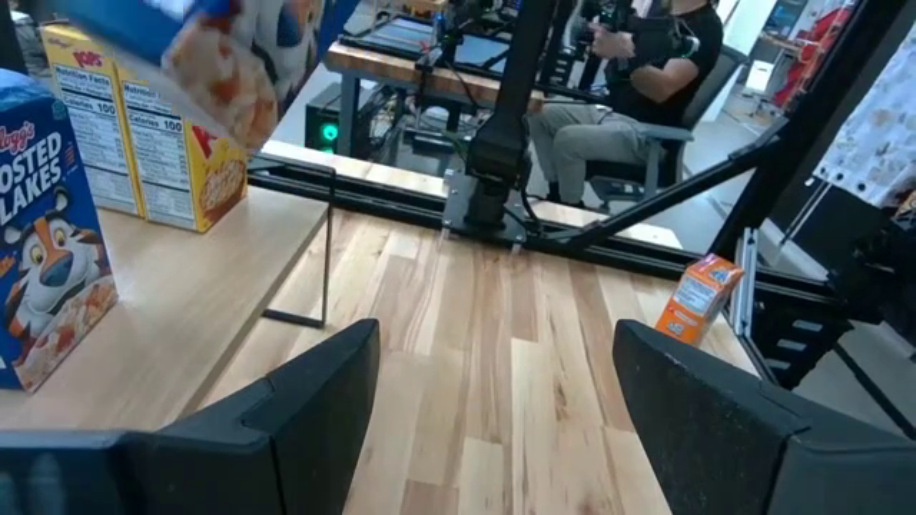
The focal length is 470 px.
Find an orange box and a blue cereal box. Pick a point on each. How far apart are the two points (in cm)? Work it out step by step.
Orange box: pixel (710, 276), depth ≈ 49.2 cm
Blue cereal box: pixel (59, 292), depth ≈ 21.8 cm
Offset across the image ≈ 45.7 cm
Depth offset = 49.2 - 21.8 = 27.4 cm
Total distance = √(offset across the image² + depth offset²) = √(45.7² + 27.4²) = 53.3 cm
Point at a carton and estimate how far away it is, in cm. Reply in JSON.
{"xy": [83, 72], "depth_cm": 28.1}
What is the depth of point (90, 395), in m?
0.217
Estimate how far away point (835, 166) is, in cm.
272.3
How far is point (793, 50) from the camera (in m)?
4.712
